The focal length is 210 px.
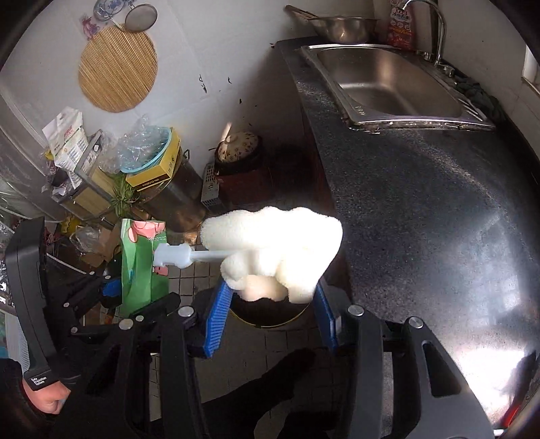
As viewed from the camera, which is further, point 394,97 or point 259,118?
point 259,118

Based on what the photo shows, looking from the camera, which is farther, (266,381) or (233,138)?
(233,138)

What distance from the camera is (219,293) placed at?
9.2cm

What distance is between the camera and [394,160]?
9.46 inches

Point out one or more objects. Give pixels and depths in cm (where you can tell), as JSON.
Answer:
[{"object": "steel sink", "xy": [388, 84], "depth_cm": 53.6}, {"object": "metal drum", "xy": [172, 192], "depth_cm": 98.2}, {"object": "dark round bin", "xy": [270, 312]}, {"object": "white sponge brush", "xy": [273, 243], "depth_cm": 10.4}, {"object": "dark stone counter", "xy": [422, 203], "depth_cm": 20.5}, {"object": "clay pot", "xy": [238, 149], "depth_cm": 95.7}]

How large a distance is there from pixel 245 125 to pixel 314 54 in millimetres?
628

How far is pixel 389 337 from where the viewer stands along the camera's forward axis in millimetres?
63

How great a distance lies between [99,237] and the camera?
1.04 m

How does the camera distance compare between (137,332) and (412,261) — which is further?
(412,261)

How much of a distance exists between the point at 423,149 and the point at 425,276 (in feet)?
0.63

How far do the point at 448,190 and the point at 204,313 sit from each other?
304 millimetres

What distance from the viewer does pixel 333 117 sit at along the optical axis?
0.998 ft

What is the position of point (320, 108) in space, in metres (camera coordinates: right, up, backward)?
(0.087, 0.199, -0.322)

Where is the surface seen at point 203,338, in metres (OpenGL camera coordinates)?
(-0.026, -0.044, -0.065)

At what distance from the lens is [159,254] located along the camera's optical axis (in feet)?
0.42

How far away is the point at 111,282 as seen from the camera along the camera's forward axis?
6.22 inches

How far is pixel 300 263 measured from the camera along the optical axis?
0.319ft

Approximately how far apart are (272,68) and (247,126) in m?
0.37
